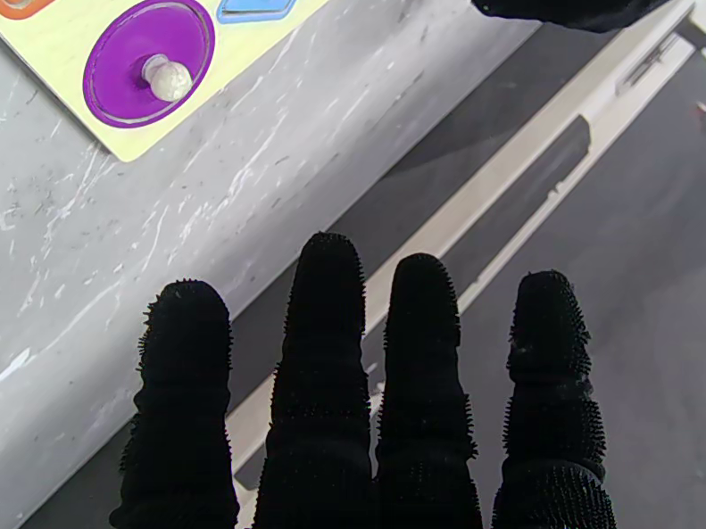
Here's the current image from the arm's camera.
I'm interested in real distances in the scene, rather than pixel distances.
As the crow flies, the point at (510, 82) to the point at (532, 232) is 19.9 cm.
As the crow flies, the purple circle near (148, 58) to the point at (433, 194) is 42.7 cm.
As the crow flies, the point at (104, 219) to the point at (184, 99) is 6.3 cm.
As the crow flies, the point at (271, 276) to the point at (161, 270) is 19.2 cm.
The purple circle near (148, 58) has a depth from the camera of 16.3 cm.
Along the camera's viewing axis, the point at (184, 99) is 19.3 cm out.
